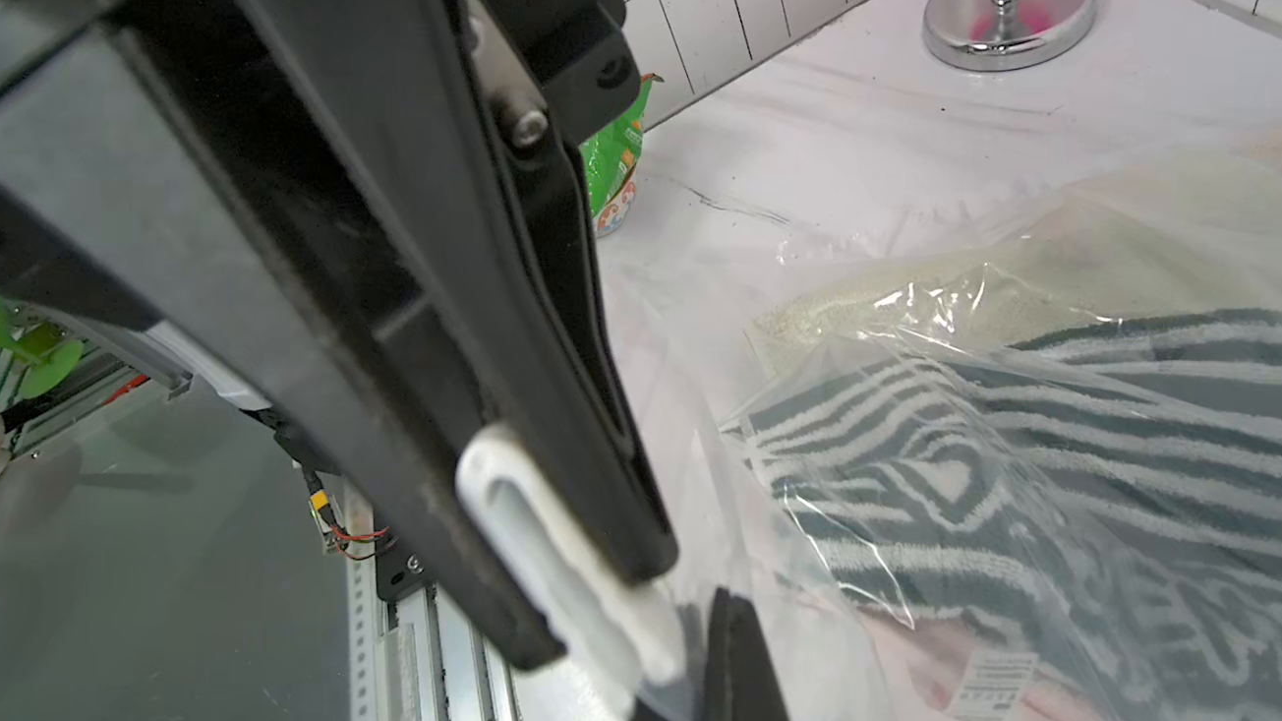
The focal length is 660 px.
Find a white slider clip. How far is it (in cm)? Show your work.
Location: (615, 625)
Edge pixels: (462, 456), (671, 682)
Apparent size = sqrt((671 - 462)**2 + (682 - 456)**2) = 308 px
True size ~ 3.3 cm
Depth = focal length * true size / apparent size = 660 * 3.3 / 308 = 7.1 cm
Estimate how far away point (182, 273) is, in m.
0.07
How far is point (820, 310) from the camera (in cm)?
51.1
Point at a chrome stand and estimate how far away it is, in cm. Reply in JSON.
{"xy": [1016, 6], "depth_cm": 63.8}
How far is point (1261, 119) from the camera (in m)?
0.49
